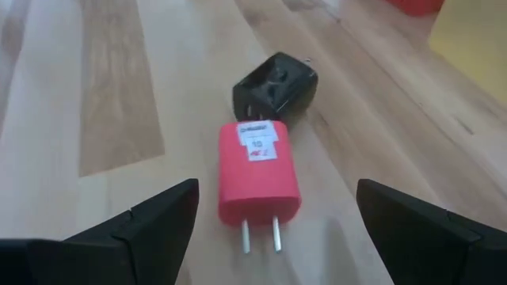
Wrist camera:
Does the direction the gripper faces take it within 1 inch of the black plug at (276, 85)? Yes or no? Answer: No.
Locate the red-pink plug and estimate the distance from the camera (inches). Answer: (258, 170), 4.1 inches
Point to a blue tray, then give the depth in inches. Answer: I can't answer that: there isn't a blue tray in the photo.
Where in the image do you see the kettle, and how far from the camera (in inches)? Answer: I don't see the kettle anywhere in the frame.
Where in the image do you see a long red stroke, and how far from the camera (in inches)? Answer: I don't see any long red stroke in this image.
